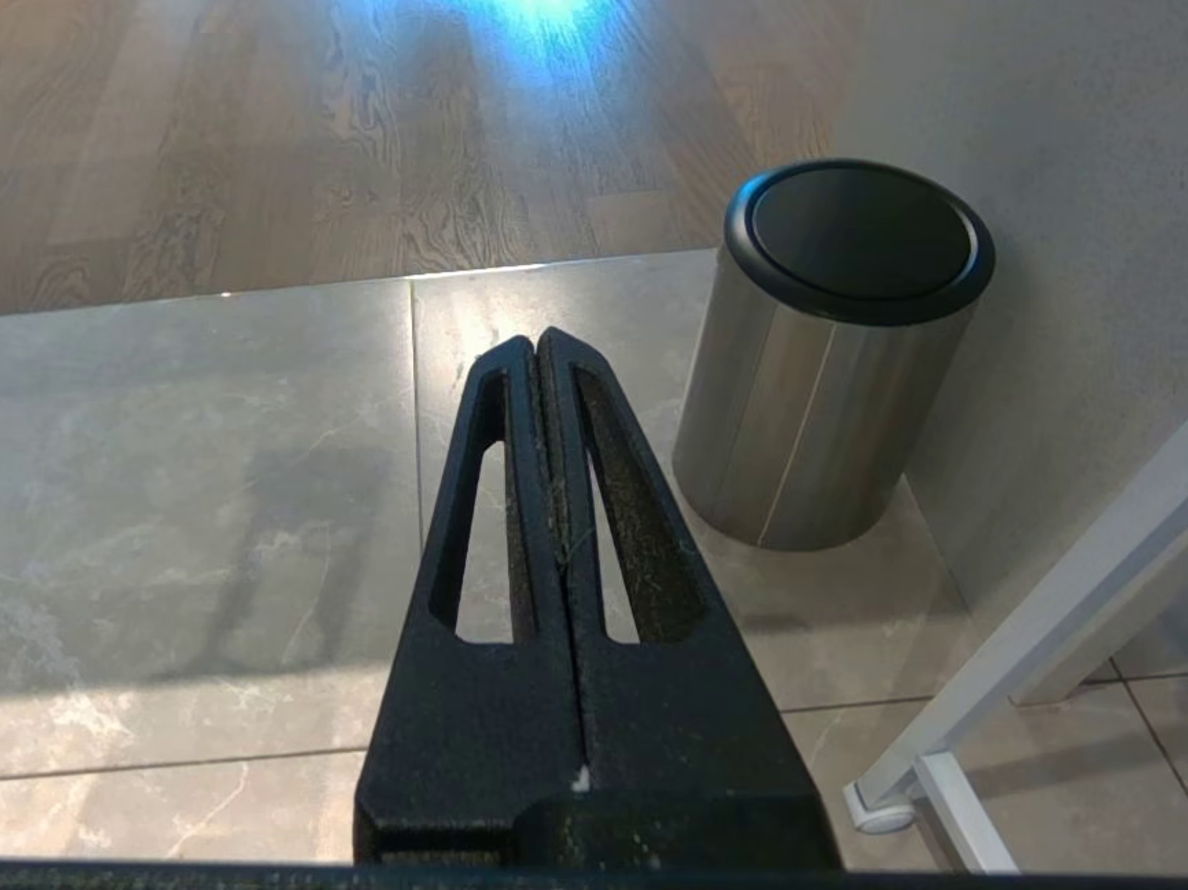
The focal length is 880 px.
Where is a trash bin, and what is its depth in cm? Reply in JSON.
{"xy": [856, 256], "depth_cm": 67.7}
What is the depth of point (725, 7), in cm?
154.5
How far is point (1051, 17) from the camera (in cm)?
61.8
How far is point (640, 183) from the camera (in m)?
1.229
